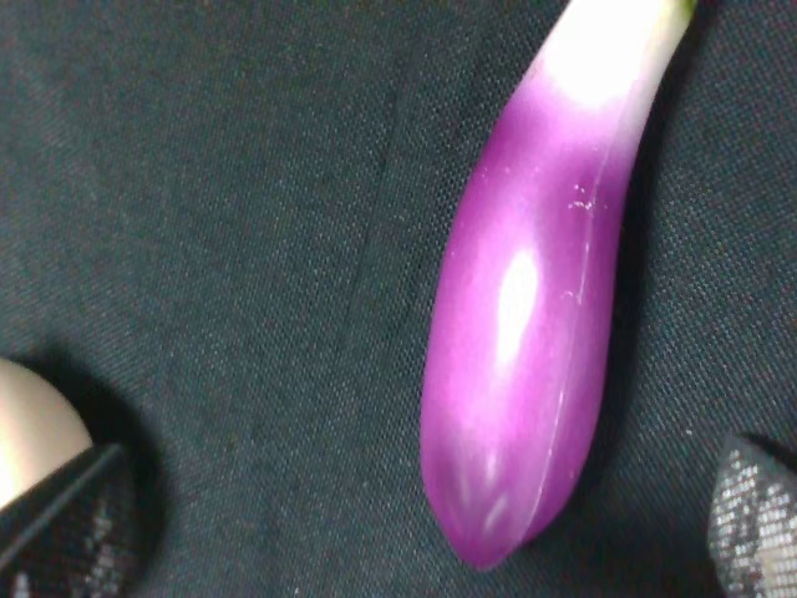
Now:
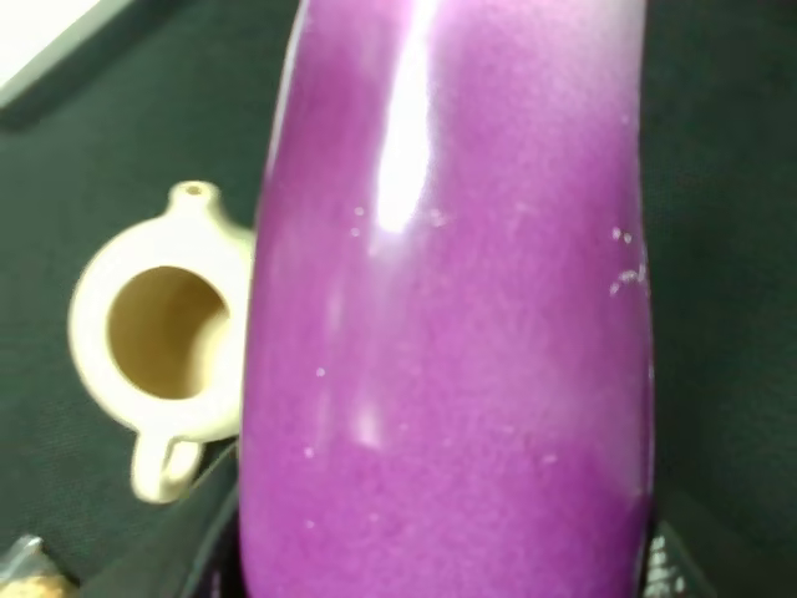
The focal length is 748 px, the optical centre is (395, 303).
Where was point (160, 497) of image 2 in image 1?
out of view
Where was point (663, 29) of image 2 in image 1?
out of view
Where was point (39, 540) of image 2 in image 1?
out of view
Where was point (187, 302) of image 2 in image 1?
out of view
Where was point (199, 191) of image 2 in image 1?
out of view
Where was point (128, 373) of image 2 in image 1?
out of view
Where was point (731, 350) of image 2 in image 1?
[643, 353]
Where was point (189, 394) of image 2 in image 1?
out of view
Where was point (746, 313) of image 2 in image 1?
[651, 299]
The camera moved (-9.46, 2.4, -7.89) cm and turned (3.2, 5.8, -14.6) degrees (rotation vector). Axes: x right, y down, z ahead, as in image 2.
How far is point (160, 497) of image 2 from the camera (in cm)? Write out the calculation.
In image 1: out of view, so can't triangulate
Estimated depth ≈ 27.6 cm
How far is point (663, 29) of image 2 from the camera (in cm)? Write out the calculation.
In image 1: out of view, so can't triangulate
Estimated depth ≈ 30.9 cm
